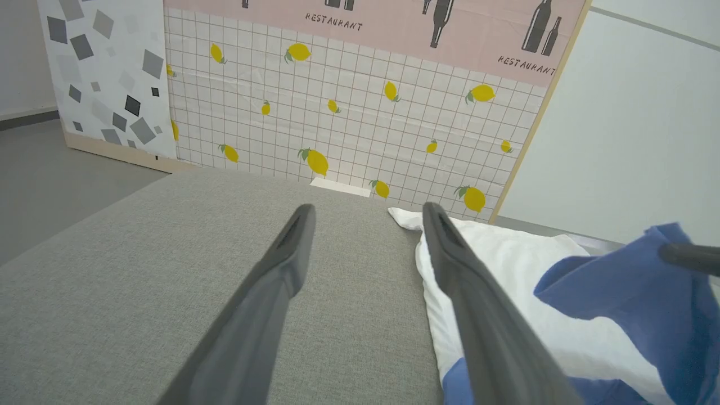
### What distance is point x=163, y=166 from the camera at? I need it in centimetres.
Looks like 116.2 cm.

### What distance is point x=283, y=175 from the camera at? I need it in centimetres.
Looks like 108.3 cm.

### What distance is point x=399, y=63 from the camera at? I need it in centimetres.
Looks like 86.3 cm.

